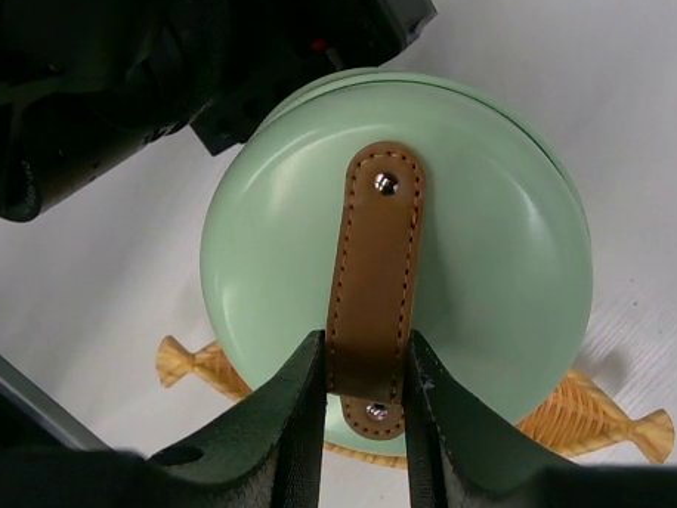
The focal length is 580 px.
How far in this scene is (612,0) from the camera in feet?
1.030

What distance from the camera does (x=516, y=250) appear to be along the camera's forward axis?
0.144 meters

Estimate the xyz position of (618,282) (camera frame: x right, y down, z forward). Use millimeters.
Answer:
(166, 17, 332)

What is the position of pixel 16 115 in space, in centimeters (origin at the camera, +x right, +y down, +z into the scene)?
(-7.7, -3.3, 14.4)

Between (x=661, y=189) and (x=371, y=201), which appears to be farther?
(x=661, y=189)

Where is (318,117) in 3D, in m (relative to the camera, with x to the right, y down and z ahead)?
(-0.005, -0.034, 0.143)

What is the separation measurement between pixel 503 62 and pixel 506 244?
0.225 m

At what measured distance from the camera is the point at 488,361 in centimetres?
15.7

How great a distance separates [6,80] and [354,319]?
95 millimetres

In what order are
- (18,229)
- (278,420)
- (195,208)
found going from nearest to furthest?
(278,420), (195,208), (18,229)

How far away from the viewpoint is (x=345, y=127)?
0.142 m

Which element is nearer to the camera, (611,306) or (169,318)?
(611,306)

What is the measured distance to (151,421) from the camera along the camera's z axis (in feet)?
1.380

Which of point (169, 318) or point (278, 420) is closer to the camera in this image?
point (278, 420)

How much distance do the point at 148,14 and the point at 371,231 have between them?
2.92 inches

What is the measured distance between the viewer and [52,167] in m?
0.167

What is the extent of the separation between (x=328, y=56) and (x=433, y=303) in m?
0.125

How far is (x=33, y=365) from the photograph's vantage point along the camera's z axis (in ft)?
1.439

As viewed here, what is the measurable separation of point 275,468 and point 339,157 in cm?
8.8

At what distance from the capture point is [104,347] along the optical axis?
422 mm

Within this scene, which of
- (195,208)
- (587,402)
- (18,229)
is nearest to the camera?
(587,402)

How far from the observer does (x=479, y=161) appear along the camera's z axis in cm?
13.7

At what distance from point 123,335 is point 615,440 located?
12.79 inches
